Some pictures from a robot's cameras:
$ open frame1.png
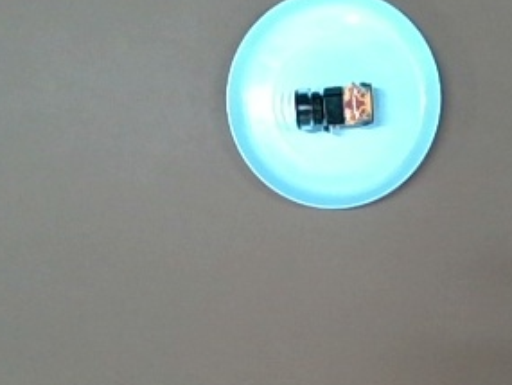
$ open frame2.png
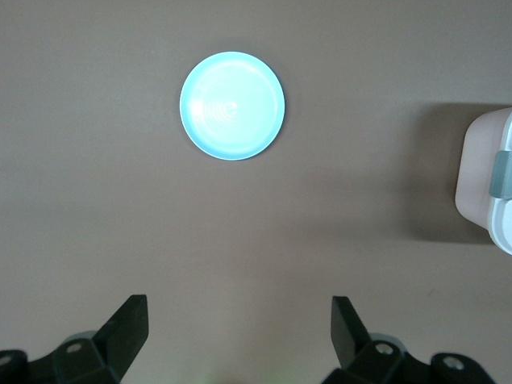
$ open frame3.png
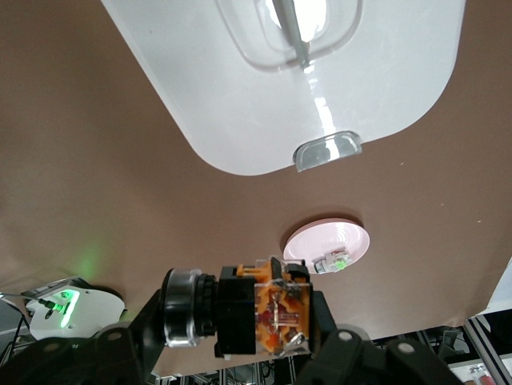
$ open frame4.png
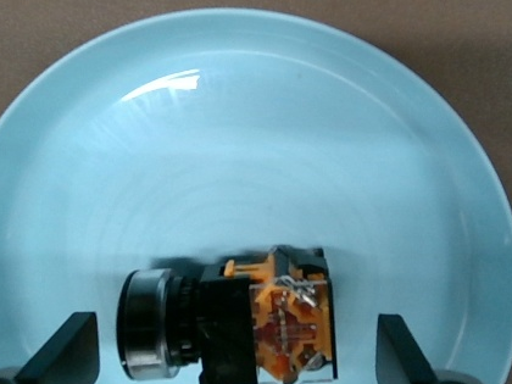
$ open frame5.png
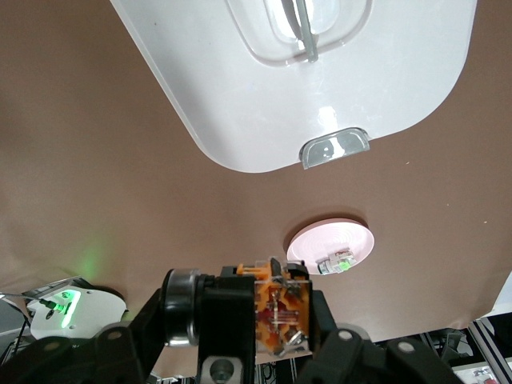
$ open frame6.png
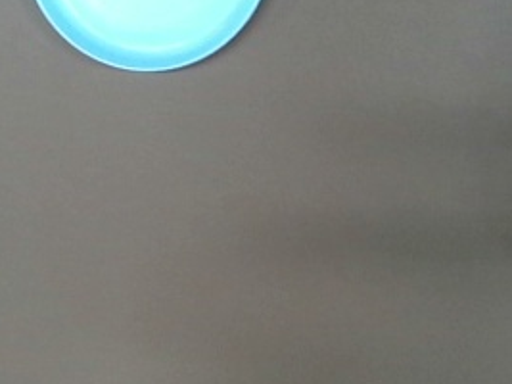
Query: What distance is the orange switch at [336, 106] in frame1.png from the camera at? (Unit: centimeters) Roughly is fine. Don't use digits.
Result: sixty centimetres
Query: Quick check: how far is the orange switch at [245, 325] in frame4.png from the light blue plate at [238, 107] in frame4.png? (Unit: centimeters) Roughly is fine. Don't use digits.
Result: seven centimetres
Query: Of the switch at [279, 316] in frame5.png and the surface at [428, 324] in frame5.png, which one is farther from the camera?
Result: the surface at [428, 324] in frame5.png
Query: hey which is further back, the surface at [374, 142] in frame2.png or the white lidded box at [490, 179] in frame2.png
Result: the surface at [374, 142] in frame2.png
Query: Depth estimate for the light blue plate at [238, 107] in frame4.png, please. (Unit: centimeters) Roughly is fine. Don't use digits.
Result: fifteen centimetres
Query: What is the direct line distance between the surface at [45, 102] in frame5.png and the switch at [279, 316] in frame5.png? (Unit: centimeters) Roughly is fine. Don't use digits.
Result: forty-two centimetres
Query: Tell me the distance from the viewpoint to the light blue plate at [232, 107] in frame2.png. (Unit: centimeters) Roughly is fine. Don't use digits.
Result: fifty-six centimetres
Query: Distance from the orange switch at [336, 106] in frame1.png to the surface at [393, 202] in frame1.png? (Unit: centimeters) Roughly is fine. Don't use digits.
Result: ten centimetres
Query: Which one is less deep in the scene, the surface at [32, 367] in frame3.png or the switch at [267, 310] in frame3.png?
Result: the surface at [32, 367] in frame3.png
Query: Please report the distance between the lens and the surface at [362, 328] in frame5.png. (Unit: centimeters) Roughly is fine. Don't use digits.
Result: one hundred one centimetres
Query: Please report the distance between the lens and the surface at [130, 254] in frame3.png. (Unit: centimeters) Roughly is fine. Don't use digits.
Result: sixty-four centimetres
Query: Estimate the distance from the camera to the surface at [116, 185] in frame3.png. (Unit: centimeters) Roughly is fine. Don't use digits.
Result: fifty centimetres
